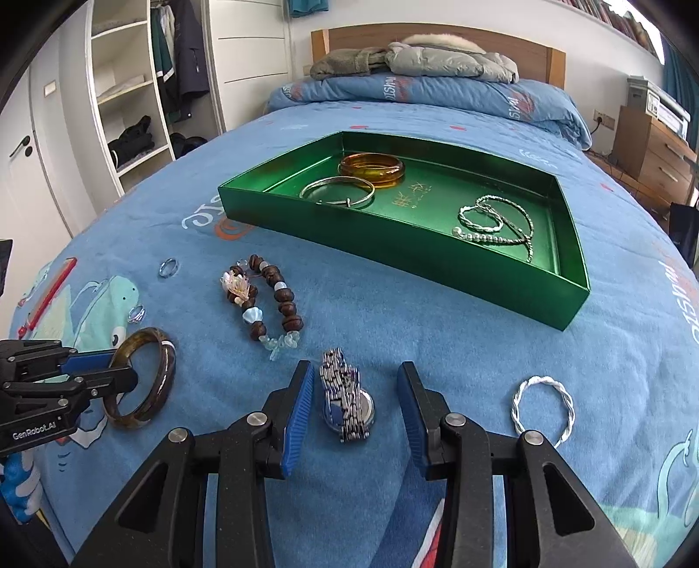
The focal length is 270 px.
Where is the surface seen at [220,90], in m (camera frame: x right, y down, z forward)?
(-0.723, -1.111, 0.983)

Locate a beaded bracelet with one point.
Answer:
[266, 301]

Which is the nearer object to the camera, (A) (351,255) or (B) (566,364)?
(B) (566,364)

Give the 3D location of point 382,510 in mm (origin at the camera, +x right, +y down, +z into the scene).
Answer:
(10, 83, 81)

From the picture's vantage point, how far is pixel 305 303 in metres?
0.156

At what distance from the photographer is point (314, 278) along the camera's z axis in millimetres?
169

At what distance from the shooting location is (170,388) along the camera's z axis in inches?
4.83

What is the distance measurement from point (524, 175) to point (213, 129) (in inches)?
62.22

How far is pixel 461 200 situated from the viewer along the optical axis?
0.234 m

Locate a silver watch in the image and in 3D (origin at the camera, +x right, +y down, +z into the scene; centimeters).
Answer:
[347, 400], at (-0.4, 4.2, 10.6)

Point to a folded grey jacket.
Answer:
(419, 57)

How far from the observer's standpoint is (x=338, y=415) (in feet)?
0.341

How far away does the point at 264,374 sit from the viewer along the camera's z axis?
127mm

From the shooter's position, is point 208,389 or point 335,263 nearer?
point 208,389

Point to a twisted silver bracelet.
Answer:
[544,403]

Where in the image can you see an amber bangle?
(371, 168)

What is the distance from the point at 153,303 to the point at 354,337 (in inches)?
6.54

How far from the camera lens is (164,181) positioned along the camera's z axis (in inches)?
16.37

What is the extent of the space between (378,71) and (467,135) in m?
0.841

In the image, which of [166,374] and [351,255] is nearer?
[166,374]

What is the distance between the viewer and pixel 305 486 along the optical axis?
0.090 m

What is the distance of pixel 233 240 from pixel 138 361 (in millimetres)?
127

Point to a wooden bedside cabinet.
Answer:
[651,144]
